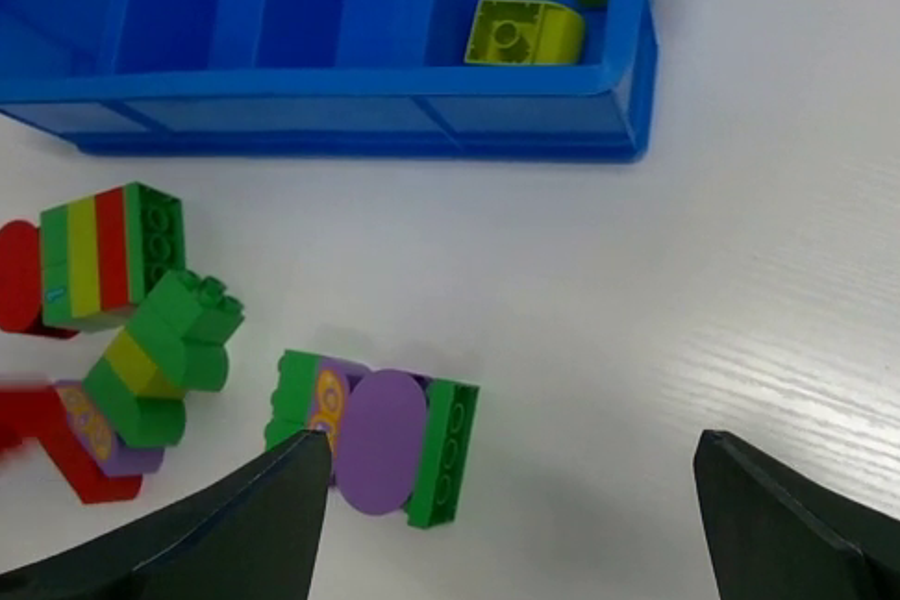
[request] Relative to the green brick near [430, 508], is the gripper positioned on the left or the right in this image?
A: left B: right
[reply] B
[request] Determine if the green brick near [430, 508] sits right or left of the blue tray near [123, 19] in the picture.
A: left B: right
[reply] B
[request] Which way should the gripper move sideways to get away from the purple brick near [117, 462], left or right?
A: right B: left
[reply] A
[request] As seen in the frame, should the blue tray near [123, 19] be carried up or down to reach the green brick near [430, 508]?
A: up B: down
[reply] B
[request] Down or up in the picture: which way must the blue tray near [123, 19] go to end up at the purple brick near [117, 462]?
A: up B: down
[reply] B
